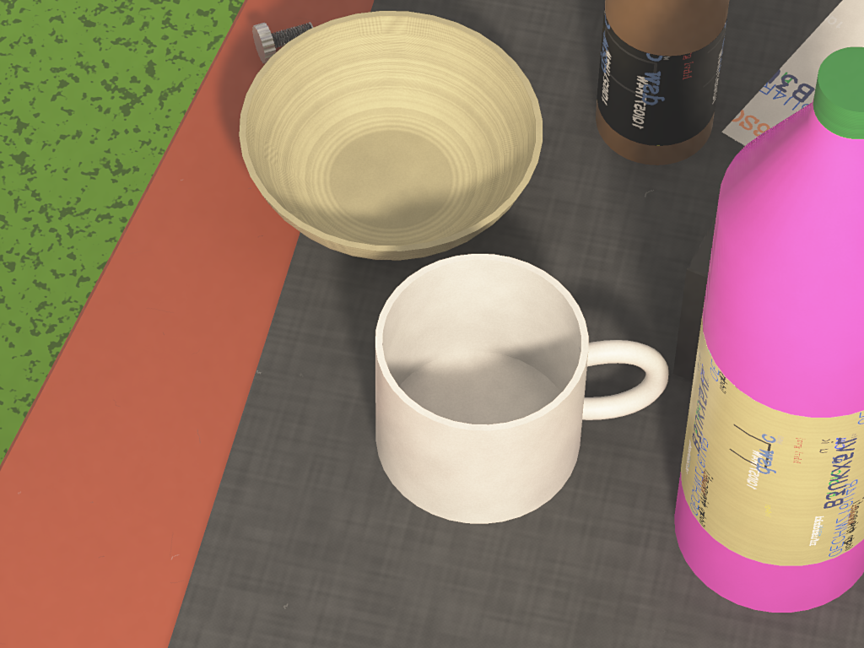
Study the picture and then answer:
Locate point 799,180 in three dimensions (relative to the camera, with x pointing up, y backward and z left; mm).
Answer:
(52, -1192, -134)

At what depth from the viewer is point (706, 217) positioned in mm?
1517

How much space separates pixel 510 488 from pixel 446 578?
0.048m

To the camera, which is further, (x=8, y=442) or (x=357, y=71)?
(x=8, y=442)

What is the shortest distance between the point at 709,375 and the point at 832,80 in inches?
6.81

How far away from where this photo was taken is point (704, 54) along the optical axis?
1475 millimetres

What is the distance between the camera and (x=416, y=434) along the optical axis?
1.380 m

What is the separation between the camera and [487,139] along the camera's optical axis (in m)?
1.525

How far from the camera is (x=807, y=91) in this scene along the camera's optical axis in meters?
1.560

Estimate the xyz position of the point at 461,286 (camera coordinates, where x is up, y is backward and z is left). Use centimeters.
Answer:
(1.6, -142.5, -1.3)

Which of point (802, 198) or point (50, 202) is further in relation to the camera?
point (50, 202)

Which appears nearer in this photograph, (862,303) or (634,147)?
(862,303)

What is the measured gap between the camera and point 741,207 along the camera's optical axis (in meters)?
1.218

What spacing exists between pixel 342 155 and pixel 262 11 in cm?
10.1

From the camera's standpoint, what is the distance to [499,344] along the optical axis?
1.462 meters

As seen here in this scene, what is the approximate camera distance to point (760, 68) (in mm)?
1568

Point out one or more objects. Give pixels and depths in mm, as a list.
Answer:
- mug (490, 372): 1462 mm

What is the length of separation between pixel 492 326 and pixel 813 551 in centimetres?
18.7
